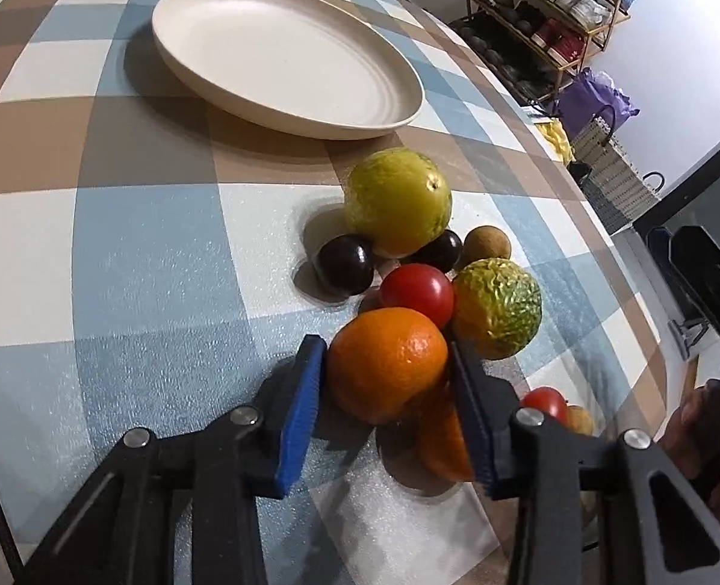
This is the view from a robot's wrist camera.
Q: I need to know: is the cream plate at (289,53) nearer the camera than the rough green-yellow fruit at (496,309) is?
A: No
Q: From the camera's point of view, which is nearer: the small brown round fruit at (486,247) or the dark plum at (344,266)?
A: The dark plum
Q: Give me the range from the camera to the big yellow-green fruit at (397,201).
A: Approx. 0.158 metres
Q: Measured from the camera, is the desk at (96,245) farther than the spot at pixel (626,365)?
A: No
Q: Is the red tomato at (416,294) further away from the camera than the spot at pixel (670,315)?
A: No
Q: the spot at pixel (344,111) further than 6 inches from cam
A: Yes
